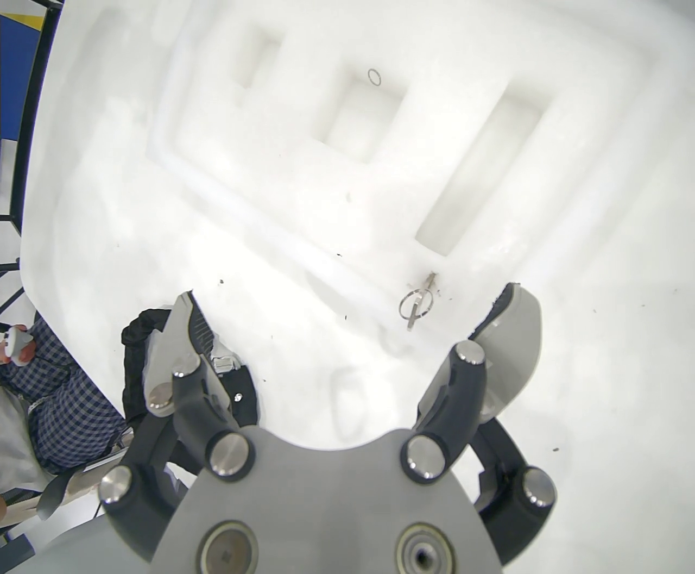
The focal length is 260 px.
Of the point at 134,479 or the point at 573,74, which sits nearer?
the point at 134,479

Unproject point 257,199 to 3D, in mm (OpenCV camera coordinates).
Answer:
(-64, -59, 201)

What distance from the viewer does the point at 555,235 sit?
5.43 inches

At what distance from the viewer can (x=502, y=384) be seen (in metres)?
0.077

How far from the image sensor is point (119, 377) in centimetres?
35.2

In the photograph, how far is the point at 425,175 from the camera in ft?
0.518

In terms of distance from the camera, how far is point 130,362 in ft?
0.991

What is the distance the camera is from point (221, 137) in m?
0.204

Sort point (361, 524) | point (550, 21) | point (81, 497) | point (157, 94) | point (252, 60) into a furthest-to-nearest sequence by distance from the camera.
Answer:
point (81, 497) → point (157, 94) → point (252, 60) → point (550, 21) → point (361, 524)

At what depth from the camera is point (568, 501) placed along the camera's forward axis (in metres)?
0.171

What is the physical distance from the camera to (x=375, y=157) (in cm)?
16.7

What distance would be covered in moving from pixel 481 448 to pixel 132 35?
1.526ft

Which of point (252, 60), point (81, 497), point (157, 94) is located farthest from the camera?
point (81, 497)

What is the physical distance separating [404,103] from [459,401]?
16.8cm

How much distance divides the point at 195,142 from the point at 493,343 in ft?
0.839

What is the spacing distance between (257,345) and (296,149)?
182mm

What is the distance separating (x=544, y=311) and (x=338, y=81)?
0.680 feet

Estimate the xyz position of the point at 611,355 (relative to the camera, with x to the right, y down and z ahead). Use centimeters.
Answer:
(17.9, 5.2, 15.4)

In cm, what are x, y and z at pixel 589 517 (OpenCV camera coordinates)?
(19.3, 18.5, 16.6)

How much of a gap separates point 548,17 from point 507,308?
0.169 metres

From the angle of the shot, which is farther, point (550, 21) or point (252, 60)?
point (252, 60)

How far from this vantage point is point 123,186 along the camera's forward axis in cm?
29.6
